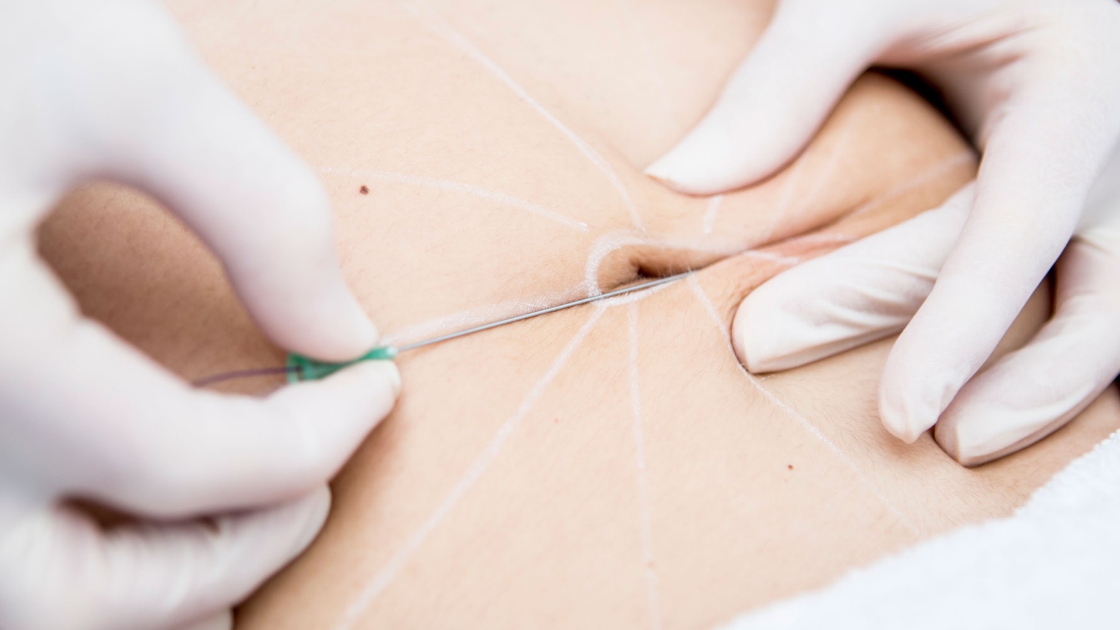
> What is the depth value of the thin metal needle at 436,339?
About 15.8 centimetres.
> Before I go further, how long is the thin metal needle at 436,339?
7.8 centimetres.
